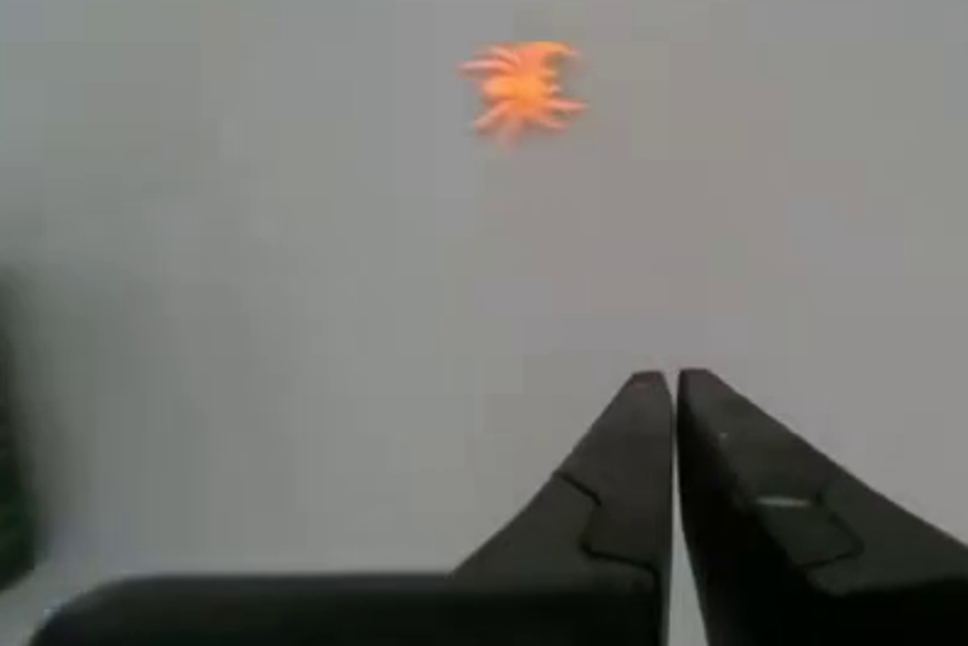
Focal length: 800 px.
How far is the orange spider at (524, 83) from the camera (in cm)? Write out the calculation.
Actual span ≈ 2.3 cm
Edge pixels: (516, 47), (533, 124)
Span in pixels = sqrt((533 - 516)^2 + (124 - 47)^2) = 79 px
Depth = focal length * actual span / span in pixels = 800 * 2.3 / 79 = 23.3 cm
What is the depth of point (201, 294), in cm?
22.0
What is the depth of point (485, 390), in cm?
21.3
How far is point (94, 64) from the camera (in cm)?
23.1
